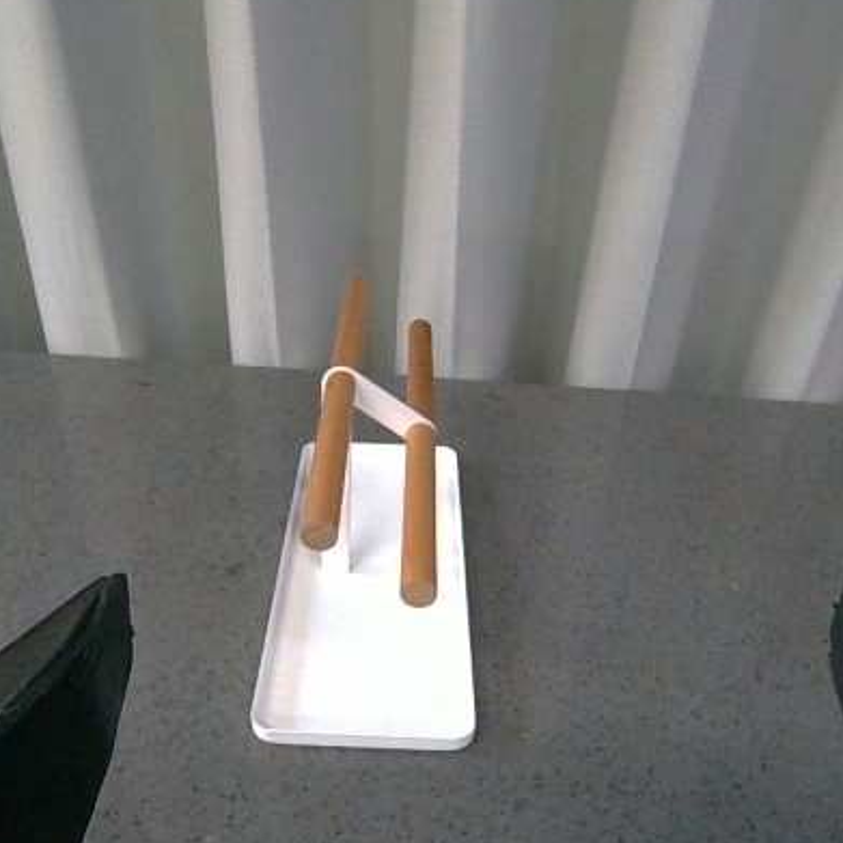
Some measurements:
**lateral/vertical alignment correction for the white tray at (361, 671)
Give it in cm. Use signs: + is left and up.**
[2.6, -25.8]

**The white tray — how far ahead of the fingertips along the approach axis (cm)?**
24.4

